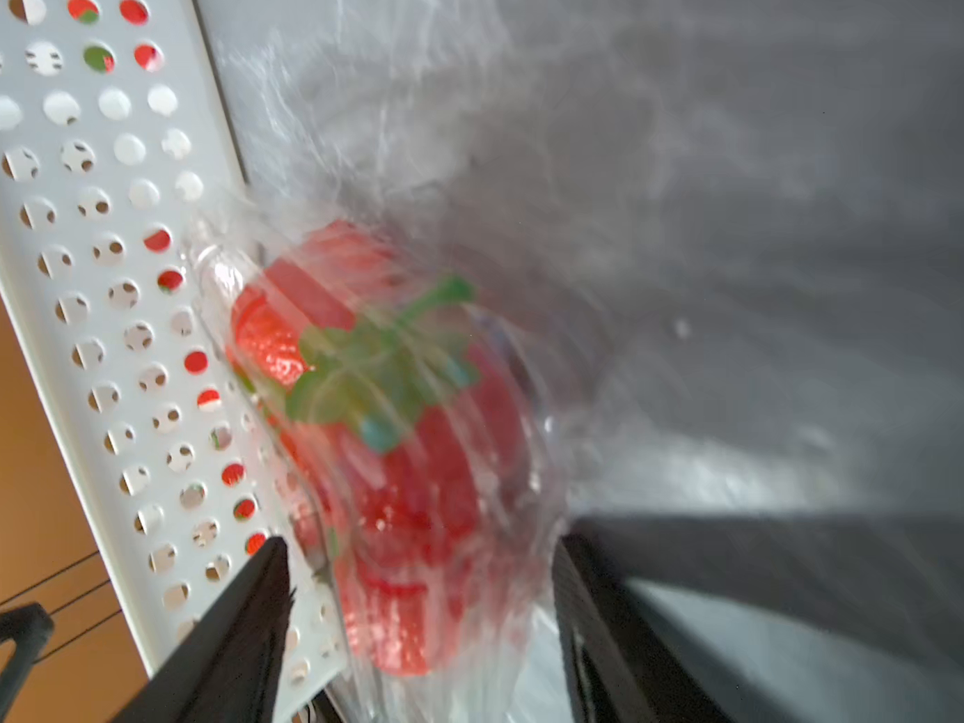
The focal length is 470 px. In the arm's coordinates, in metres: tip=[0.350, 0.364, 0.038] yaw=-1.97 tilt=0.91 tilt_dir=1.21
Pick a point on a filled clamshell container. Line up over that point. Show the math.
Filled clamshell container: at (514, 407)
Going straight down, the gripper lands at: (426, 563)
Gap right in the image ≈ 0.002 m
Gap up in the image ≈ 0.029 m
Image right, in the arm's axes = (cos(yaw), sin(yaw)) = (cos(-1.97), sin(-1.97)) = (-0.389, -0.921)
Image up, in the arm's axes = (-sin(yaw), cos(yaw)) = (0.921, -0.389)
Move = gap right × image right + gap up × image up = 0.002 × (-0.389, -0.921) + 0.029 × (0.921, -0.389) = (0.026, -0.013) m
Target = tip + move = (0.350, 0.364) + (0.026, -0.013) = (0.376, 0.351) m
Length of the move = √(0.026² + (-0.013)²) = 0.029 m
Lined up already (within 0.02 m)? 0.029 ≥ 0.02, so no
